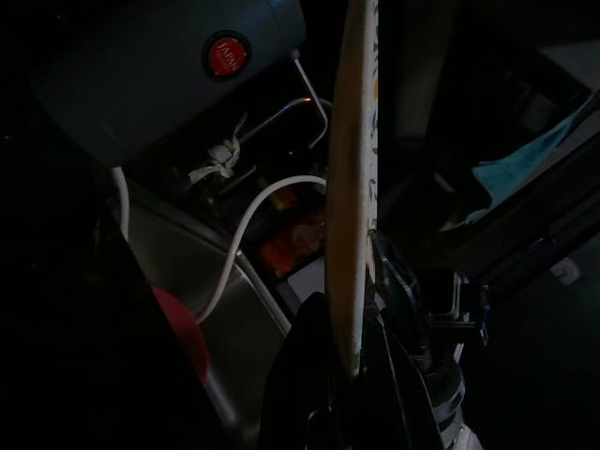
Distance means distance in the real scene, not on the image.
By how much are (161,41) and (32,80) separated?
0.367ft

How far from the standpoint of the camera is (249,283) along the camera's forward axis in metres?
0.608

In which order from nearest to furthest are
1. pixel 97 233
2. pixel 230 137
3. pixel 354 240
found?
pixel 354 240 < pixel 97 233 < pixel 230 137

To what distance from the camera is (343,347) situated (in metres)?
0.074

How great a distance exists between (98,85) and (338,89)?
1.048ft

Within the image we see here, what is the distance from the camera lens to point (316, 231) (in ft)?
2.894

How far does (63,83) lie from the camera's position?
318mm

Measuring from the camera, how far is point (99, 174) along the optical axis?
0.386 m

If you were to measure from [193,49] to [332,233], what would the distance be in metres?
0.317

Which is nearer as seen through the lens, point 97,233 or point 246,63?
point 97,233

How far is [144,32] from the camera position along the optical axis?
1.044 ft

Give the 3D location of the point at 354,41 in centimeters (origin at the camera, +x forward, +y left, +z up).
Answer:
(7.1, -1.0, 3.4)

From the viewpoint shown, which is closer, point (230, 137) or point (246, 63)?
point (246, 63)

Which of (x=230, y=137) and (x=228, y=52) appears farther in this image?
(x=230, y=137)

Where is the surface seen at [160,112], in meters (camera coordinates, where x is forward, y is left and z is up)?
(0.362, 0.135, 0.108)

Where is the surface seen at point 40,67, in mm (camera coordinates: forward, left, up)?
(318, 219, 132)

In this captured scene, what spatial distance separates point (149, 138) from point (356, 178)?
0.367 metres

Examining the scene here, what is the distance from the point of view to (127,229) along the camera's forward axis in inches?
14.58

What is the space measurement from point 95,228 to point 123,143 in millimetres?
100

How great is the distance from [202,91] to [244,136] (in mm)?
226

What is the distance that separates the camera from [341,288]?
0.074 meters

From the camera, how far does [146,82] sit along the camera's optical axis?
334 millimetres

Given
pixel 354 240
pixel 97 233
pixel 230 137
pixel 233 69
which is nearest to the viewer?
pixel 354 240
